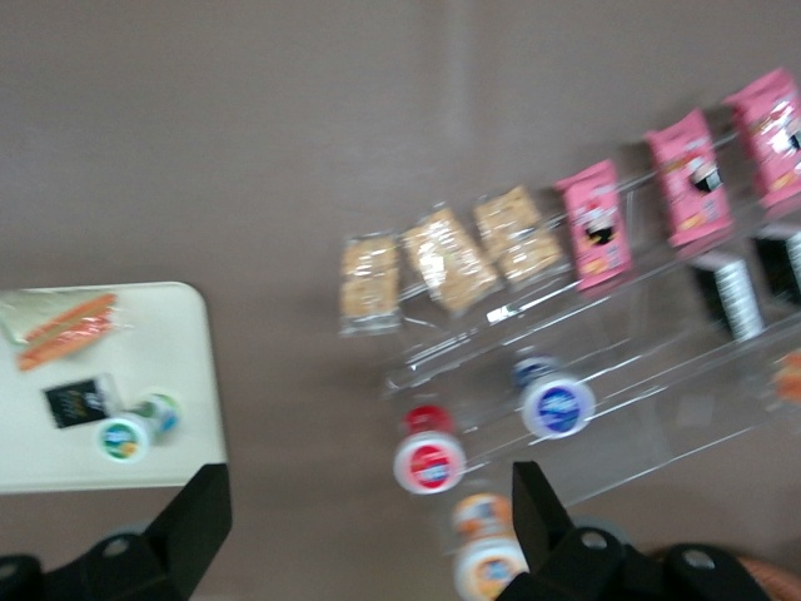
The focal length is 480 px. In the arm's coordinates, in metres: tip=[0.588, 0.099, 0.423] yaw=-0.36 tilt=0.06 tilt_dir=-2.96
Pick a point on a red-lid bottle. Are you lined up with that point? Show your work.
Red-lid bottle: at (429, 458)
Spot straight below the gripper: (417, 289)
Gap right in the image: about 0.014 m
Gap up in the image: about -0.130 m
Image right, in the arm's axes = (cos(yaw), sin(yaw)) = (cos(-0.36), sin(-0.36)) = (0.936, -0.352)
Image up, in the arm's axes = (-sin(yaw), cos(yaw)) = (0.352, 0.936)
Move = gap right * image right + gap up * image up = 0.014 * (0.936, -0.352) + (-0.130) * (0.352, 0.936) = (-0.033, -0.127) m
Target = tip + move = (0.588, 0.099) + (-0.033, -0.127) = (0.555, -0.028) m
Distance to move = sqrt((-0.033)^2 + (-0.127)^2) = 0.131 m
Lined up (within 0.02 m)? 0.131 >= 0.02, so no
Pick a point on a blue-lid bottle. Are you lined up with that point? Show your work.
Blue-lid bottle: at (556, 406)
Spot straight below the gripper: (417, 289)
Gap right in the image: about 0.124 m
Gap up in the image: about -0.082 m
Image right, in the arm's axes = (cos(yaw), sin(yaw)) = (cos(-0.36), sin(-0.36)) = (0.936, -0.352)
Image up, in the arm's axes = (-sin(yaw), cos(yaw)) = (0.352, 0.936)
Move = gap right * image right + gap up * image up = 0.124 * (0.936, -0.352) + (-0.082) * (0.352, 0.936) = (0.087, -0.120) m
Target = tip + move = (0.588, 0.099) + (0.087, -0.120) = (0.675, -0.021) m
Distance to move = sqrt(0.087^2 + (-0.120)^2) = 0.148 m
Lined up (within 0.02 m)? 0.148 >= 0.02, so no
